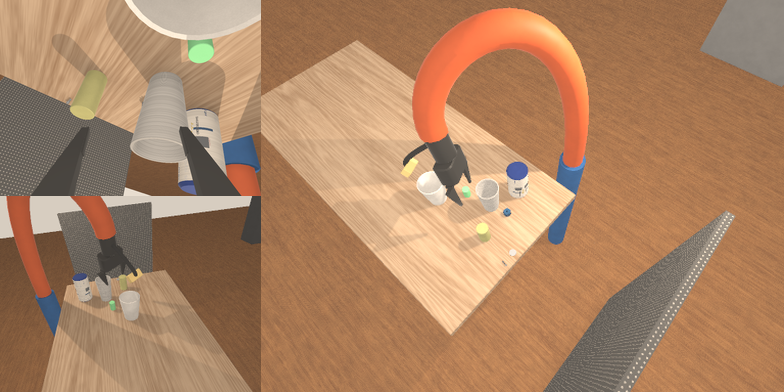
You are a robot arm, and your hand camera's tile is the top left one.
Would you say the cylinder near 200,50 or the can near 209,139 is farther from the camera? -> The can
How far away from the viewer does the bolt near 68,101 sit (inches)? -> 13.5 inches
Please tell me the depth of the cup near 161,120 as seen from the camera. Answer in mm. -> 184 millimetres
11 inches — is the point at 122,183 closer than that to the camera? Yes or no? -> No
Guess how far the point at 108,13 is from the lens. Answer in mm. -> 191 millimetres
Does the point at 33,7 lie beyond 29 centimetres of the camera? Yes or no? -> No
